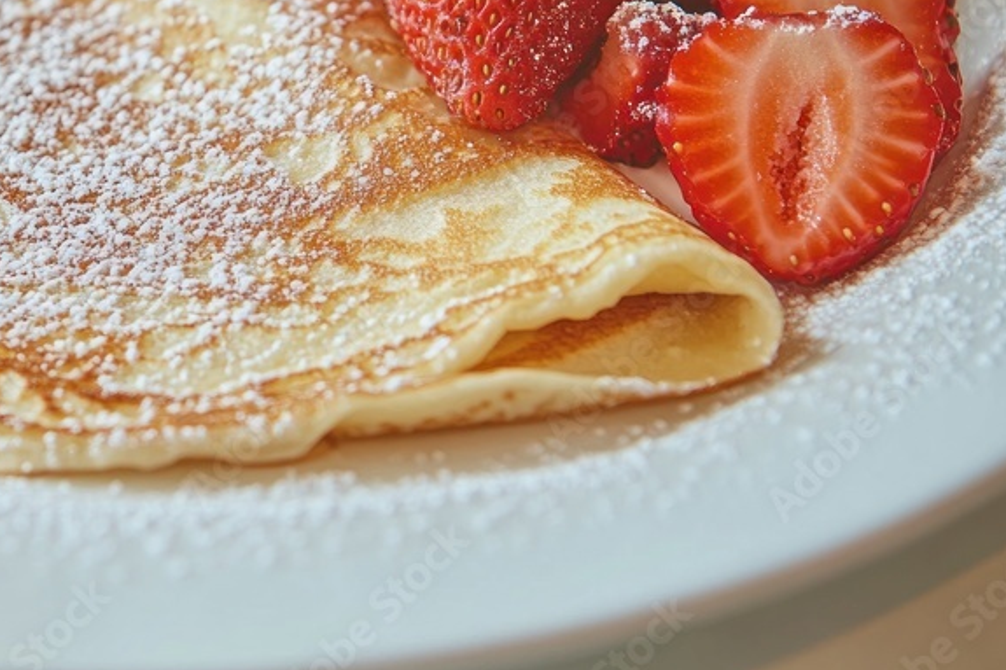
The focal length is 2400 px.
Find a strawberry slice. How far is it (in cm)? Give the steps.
Pixel: (800, 139)
Endpoints: (663, 93), (926, 177)
Apparent size = sqrt((926 - 663)^2 + (177 - 93)^2) = 276 px
Real size ≈ 3.2 cm
Depth = focal length * real size / apparent size = 2400 * 3.2 / 276 = 27.8 cm
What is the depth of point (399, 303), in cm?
28.0
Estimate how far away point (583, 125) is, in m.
0.30
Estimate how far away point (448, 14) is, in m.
0.30
